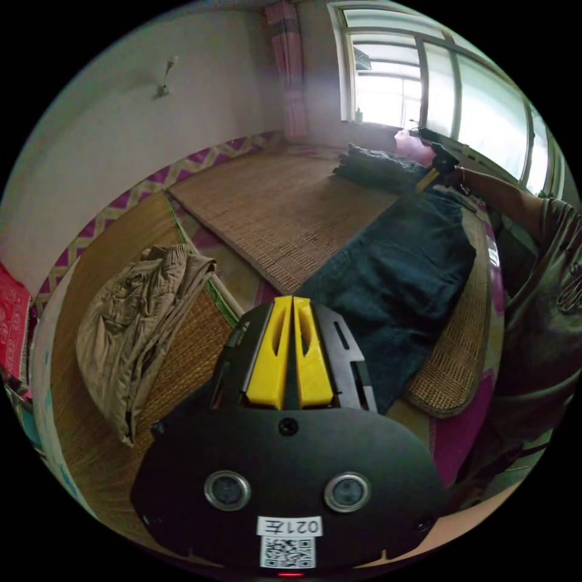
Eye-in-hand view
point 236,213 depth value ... 69.0 centimeters
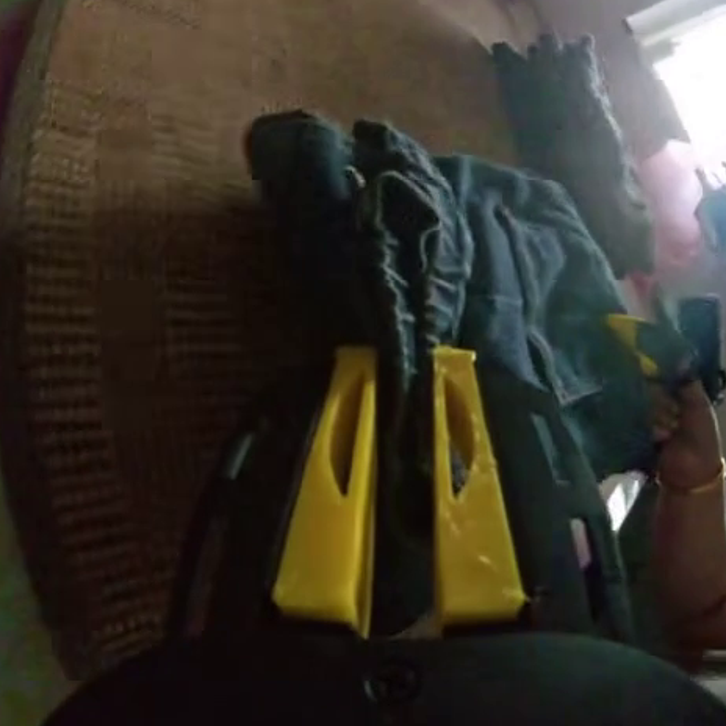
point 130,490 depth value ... 22.4 centimeters
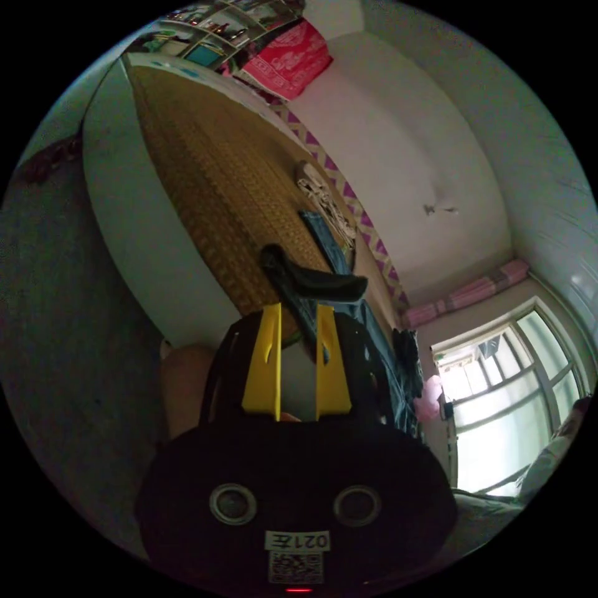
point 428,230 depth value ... 218.9 centimeters
